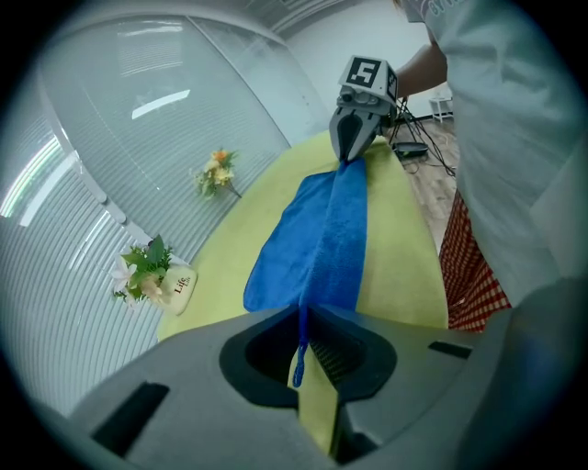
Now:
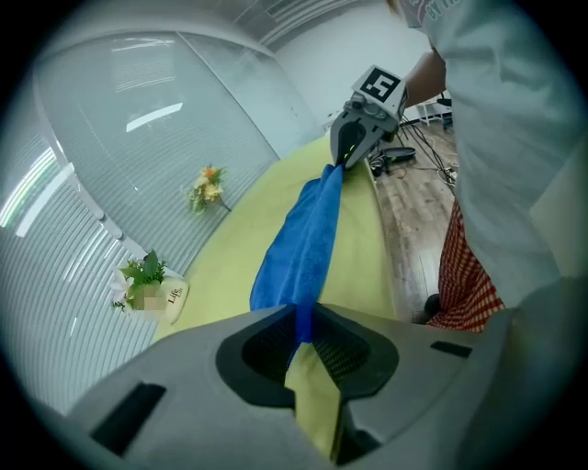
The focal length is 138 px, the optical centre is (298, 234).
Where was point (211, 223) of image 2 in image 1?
[221, 209]
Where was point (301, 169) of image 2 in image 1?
[319, 155]
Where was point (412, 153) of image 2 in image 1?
[424, 149]
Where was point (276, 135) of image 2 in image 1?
[287, 122]
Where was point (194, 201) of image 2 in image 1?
[203, 185]
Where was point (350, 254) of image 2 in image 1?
[394, 241]
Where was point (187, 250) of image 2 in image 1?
[195, 236]
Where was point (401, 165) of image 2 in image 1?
[413, 160]
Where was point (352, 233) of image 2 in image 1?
[393, 219]
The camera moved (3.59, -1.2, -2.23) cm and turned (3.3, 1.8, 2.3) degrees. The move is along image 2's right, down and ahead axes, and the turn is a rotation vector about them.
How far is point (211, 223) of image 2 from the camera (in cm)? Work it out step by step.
In image 1: (221, 209)
Lens distortion: too large to triangulate
Estimated depth: about 57.0 cm
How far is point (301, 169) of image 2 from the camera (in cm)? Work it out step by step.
In image 1: (319, 155)
Lens distortion: too large to triangulate
Estimated depth: about 46.2 cm
